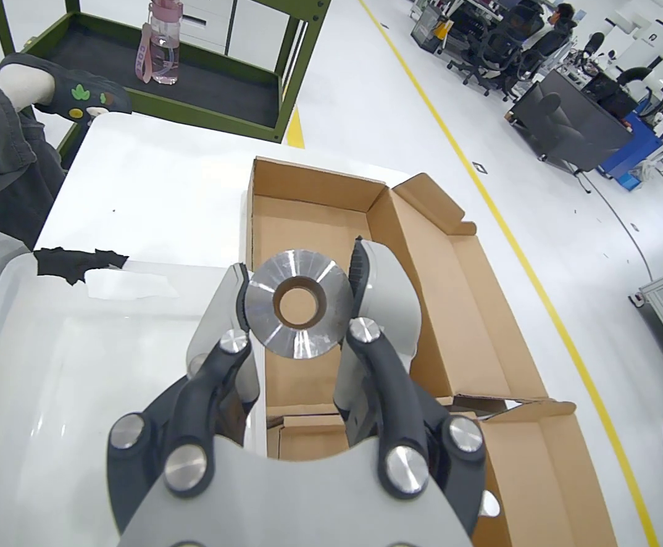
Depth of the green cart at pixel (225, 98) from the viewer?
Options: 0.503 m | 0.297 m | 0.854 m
0.854 m
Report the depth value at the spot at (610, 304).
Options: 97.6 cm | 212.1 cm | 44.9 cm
212.1 cm
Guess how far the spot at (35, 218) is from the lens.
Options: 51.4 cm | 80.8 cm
51.4 cm
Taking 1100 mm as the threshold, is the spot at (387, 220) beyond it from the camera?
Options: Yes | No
No
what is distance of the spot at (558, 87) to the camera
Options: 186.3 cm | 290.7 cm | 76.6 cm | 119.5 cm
290.7 cm
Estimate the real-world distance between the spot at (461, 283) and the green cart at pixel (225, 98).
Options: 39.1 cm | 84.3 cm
84.3 cm
